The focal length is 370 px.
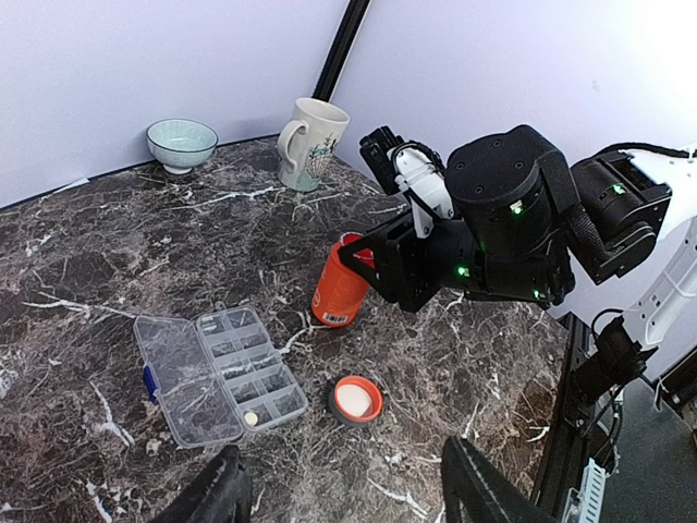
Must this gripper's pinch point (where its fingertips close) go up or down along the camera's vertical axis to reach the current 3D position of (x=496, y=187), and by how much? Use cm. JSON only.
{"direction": "up", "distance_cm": 9.4}

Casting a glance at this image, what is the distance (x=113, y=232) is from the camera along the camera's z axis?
1.325 feet

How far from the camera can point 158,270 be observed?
393mm

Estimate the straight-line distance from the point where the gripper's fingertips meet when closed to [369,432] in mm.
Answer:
277

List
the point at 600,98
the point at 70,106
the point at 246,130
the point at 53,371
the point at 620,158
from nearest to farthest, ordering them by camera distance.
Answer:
the point at 620,158 < the point at 53,371 < the point at 70,106 < the point at 600,98 < the point at 246,130

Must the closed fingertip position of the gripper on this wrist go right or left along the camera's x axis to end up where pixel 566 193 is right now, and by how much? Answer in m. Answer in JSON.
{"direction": "right", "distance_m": 0.134}

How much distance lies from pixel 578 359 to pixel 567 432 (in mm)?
171

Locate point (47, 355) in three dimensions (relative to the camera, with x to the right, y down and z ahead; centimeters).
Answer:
(-27.1, 8.6, 26.6)

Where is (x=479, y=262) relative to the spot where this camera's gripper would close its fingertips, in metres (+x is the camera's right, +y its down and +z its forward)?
(0.100, -0.055, 0.168)

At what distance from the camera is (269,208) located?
1.821ft

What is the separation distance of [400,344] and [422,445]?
5.19 inches

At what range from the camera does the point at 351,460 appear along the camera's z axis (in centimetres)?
31.5

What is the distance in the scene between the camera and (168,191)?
49.7 cm

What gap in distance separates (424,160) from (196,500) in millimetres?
278

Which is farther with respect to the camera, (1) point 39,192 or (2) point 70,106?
(1) point 39,192

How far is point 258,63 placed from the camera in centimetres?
61.5

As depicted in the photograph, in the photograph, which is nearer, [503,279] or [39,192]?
[503,279]

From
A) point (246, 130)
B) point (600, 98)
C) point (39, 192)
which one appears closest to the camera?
point (39, 192)

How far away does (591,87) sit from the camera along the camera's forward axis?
504 mm

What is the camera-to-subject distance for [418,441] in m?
0.353

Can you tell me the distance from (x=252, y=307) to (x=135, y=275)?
140mm

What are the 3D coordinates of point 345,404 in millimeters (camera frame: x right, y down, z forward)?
(6, 141, 353)

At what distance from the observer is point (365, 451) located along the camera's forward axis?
326 millimetres

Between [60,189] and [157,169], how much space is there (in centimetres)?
15.9

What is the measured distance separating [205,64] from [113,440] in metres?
0.549

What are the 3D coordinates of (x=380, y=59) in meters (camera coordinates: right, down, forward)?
(0.089, -0.440, 0.726)

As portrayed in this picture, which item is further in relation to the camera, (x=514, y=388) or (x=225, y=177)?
(x=225, y=177)
